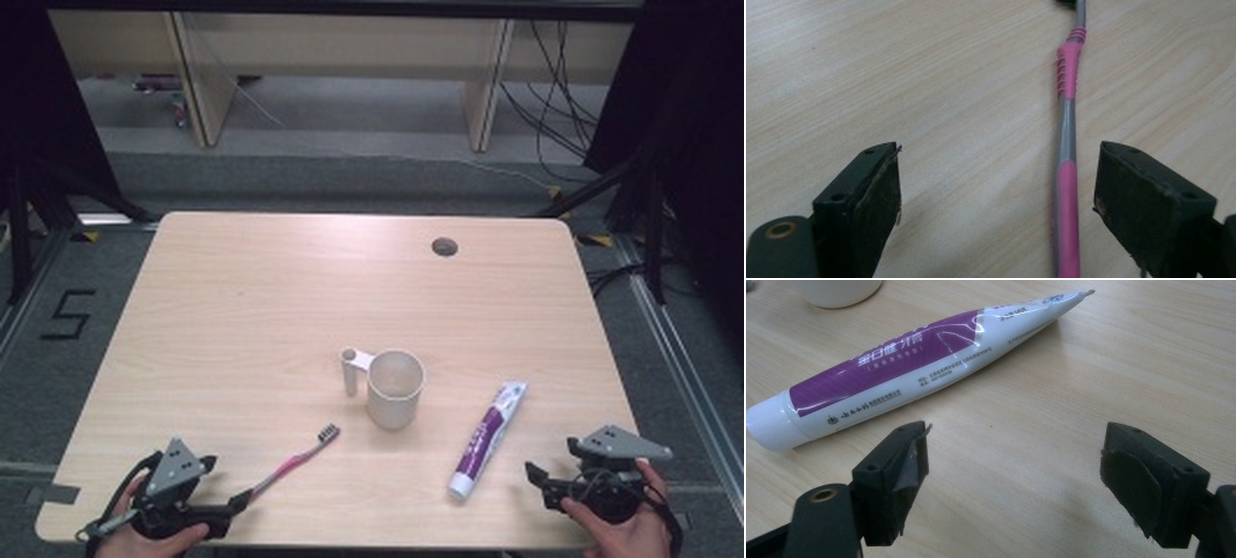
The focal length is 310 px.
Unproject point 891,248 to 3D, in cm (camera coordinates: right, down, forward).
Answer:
(-3.6, 3.9, 10.7)

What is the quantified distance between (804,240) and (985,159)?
0.081 metres

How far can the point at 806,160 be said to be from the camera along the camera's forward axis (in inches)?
4.68

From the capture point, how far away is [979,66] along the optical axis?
0.153 m

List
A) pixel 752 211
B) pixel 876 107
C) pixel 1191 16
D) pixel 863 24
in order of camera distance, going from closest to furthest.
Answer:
pixel 752 211
pixel 876 107
pixel 863 24
pixel 1191 16

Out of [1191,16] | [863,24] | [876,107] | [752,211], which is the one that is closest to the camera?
[752,211]

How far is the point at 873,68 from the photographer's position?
5.73 inches

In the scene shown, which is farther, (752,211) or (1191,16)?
(1191,16)

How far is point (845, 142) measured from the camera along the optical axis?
4.91 inches

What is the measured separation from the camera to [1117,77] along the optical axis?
0.159 m

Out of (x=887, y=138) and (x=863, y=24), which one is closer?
(x=887, y=138)

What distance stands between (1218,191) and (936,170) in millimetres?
119

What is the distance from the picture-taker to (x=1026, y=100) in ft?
0.479

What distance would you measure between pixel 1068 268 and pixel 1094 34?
12.8cm

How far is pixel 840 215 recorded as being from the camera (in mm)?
59

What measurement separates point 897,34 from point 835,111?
54mm

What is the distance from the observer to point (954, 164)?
0.126m

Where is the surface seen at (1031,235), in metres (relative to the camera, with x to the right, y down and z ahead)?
(0.015, 0.036, 0.115)

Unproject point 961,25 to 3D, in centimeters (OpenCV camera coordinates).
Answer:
(-1.6, -6.2, 16.6)

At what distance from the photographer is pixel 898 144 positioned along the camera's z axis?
0.417 feet

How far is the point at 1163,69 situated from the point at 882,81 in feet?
0.476

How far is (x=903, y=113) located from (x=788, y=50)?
0.230 ft

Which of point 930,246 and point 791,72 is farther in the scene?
point 791,72
